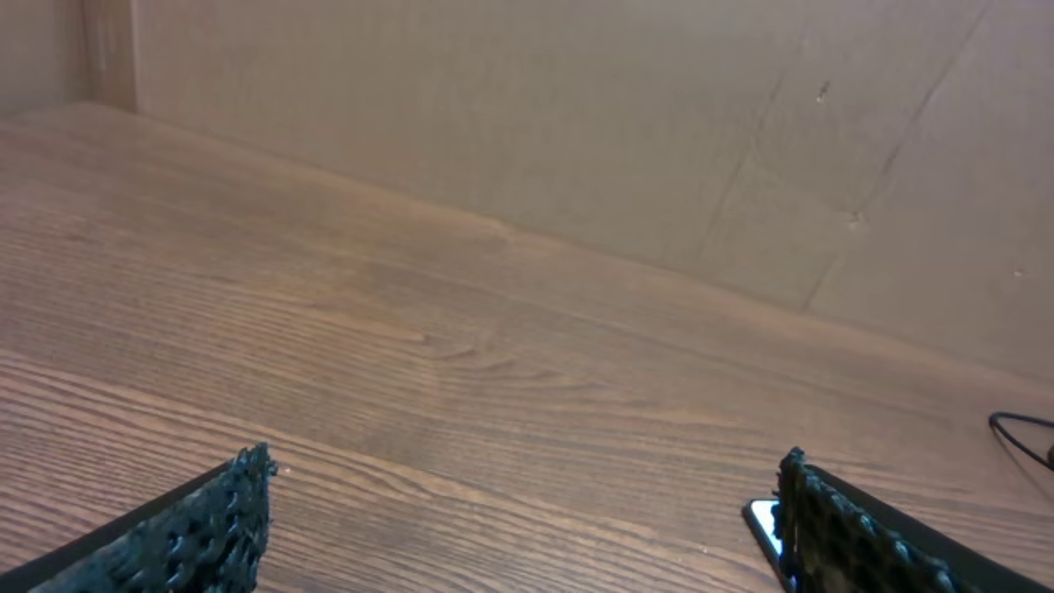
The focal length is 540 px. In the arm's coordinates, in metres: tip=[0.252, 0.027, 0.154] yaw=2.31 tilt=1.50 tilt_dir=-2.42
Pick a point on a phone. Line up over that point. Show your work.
Phone: at (760, 509)
Spot straight below the gripper: below the image
Offset right in the image ≈ 0.196 m
Offset up in the image ≈ 0.156 m
Image right, in the arm's axes = (cos(yaw), sin(yaw)) = (cos(2.31), sin(2.31)) = (-0.674, 0.739)
Image up, in the arm's axes = (-sin(yaw), cos(yaw)) = (-0.739, -0.674)
Move = offset right * image right + offset up * image up = 0.196 * (-0.674, 0.739) + 0.156 * (-0.739, -0.674) = (-0.247, 0.040) m
New position = tip + move = (0.252, 0.027) + (-0.247, 0.040) = (0.005, 0.067) m
Length of the move = sqrt((-0.247)^2 + 0.040^2) = 0.250 m
Lined up before moving (within 0.02 m)? 0.250 >= 0.02, so no
